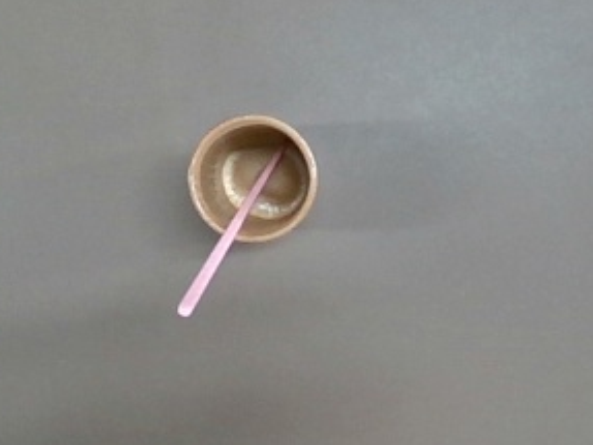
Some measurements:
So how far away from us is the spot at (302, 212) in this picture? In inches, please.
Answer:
About 21 inches.
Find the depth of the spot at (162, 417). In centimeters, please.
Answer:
About 65 centimeters.
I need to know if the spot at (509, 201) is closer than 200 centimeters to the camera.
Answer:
Yep.
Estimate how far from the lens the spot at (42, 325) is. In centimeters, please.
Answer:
About 65 centimeters.
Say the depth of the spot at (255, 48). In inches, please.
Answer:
About 25 inches.
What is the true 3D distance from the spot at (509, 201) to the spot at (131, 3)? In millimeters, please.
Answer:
About 328 millimeters.
